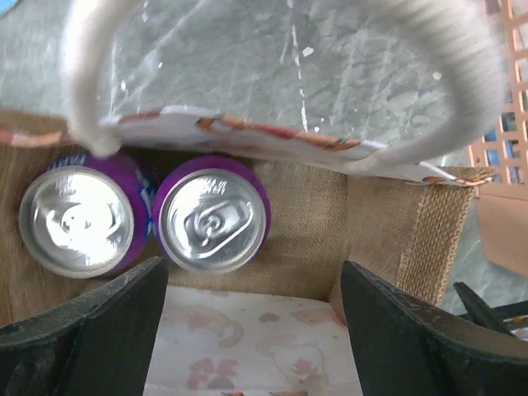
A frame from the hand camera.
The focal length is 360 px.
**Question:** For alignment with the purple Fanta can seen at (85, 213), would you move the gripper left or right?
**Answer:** Hmm, left.

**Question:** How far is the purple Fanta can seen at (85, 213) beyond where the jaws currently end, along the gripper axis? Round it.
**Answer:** Close to 3 centimetres.

